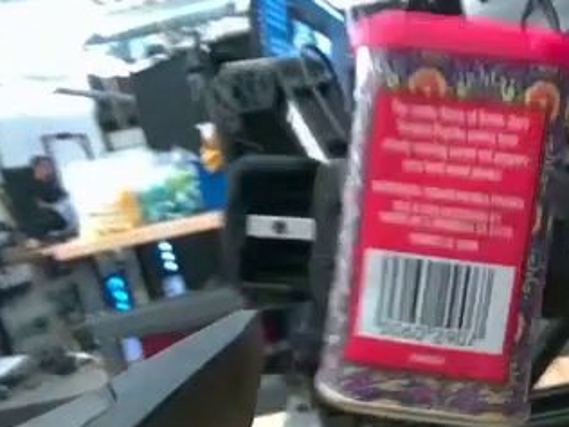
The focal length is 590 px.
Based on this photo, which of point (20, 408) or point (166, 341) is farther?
point (20, 408)

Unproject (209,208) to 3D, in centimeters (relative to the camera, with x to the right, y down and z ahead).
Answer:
(-28.7, -1.8, 243.6)

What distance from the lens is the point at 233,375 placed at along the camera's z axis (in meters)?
0.091

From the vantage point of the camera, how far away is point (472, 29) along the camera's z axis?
0.112 meters

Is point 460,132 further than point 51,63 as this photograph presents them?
No

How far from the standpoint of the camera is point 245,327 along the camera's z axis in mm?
101

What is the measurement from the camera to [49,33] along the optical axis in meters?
5.272

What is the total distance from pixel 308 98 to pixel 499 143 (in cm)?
37.0

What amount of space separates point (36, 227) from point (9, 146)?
0.936 meters

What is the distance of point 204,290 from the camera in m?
2.436

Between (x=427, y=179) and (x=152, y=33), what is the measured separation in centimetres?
556.3

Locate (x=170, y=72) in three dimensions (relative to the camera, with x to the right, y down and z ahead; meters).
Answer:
(-0.504, -0.637, 2.816)

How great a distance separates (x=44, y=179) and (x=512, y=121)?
4995mm

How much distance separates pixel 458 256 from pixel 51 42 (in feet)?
18.678

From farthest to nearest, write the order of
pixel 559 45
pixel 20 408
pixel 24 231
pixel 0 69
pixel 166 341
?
1. pixel 0 69
2. pixel 24 231
3. pixel 20 408
4. pixel 166 341
5. pixel 559 45

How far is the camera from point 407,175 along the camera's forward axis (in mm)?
115

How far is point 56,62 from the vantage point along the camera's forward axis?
528.3 centimetres

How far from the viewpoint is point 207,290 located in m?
2.427

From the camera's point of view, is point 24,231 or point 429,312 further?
point 24,231

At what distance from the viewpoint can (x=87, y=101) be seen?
5.314 metres

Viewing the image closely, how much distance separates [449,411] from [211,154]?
2295 millimetres

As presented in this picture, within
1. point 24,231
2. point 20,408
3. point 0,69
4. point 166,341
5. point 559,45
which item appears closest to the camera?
point 559,45

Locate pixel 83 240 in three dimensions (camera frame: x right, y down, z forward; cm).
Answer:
(-75.7, 10.9, 239.4)
